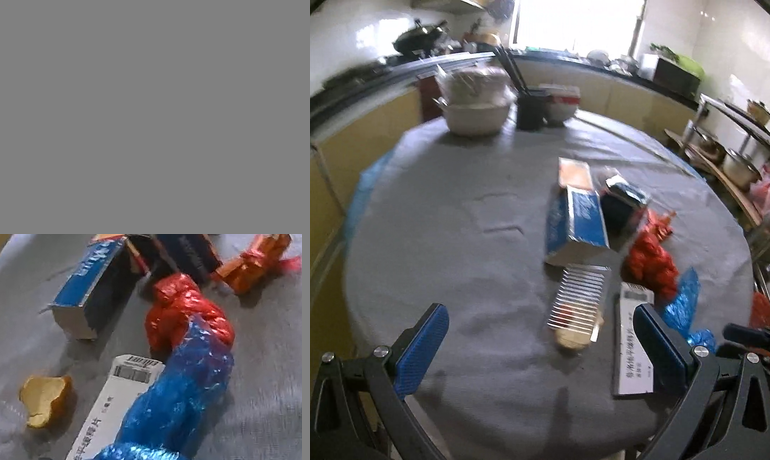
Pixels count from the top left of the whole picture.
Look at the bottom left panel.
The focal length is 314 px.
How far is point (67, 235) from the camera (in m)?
0.424
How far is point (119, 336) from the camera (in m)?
0.260
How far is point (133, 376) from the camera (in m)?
0.230
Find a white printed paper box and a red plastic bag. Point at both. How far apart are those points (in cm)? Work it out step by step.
White printed paper box: pixel (109, 407), depth ≈ 22.4 cm
Red plastic bag: pixel (183, 314), depth ≈ 19.1 cm
Offset across the image ≈ 7.8 cm
Depth offset = 22.4 − 19.1 = 3.3 cm
Total distance = √(offset across the image² + depth offset²) = √(7.8² + 3.3²) = 8.5 cm
